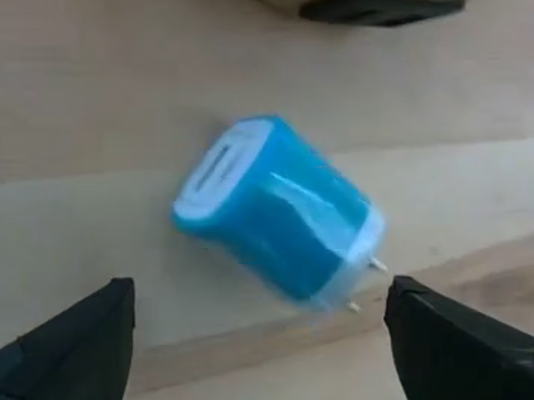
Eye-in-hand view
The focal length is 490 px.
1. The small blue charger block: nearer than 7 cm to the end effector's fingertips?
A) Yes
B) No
A
